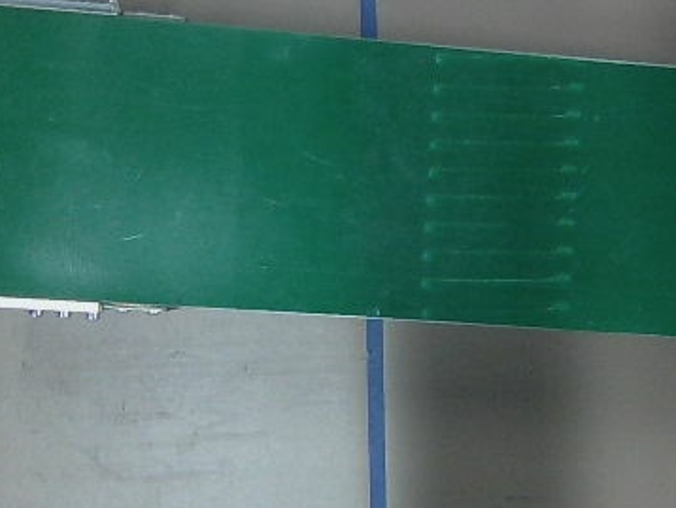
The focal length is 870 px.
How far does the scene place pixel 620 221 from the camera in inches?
18.28

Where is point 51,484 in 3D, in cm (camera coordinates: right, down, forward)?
(-17.1, 13.9, 55.2)

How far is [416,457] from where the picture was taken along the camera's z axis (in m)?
0.54

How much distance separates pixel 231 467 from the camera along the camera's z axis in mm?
547

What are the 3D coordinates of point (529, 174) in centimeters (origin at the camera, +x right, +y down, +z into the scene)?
(10.4, -4.3, 46.7)

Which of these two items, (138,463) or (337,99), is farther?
(138,463)

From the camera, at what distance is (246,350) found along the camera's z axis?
0.55 m

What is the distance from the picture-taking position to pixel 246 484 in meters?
0.55

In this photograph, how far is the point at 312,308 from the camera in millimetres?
471

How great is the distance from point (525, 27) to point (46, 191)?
294 mm

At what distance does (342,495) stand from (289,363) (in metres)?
0.09

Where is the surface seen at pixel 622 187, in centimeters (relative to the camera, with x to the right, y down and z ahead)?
(15.5, -3.6, 46.4)

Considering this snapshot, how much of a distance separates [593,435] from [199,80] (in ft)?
1.04

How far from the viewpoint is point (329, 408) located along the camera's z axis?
1.784ft

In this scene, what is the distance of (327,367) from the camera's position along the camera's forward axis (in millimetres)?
544

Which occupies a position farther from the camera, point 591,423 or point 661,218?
point 591,423

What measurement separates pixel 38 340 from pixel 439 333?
241 mm

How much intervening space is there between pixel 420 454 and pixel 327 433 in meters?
0.06

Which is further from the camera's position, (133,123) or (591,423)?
(591,423)

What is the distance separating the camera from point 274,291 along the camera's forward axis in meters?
0.47

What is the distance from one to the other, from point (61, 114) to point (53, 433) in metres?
0.20
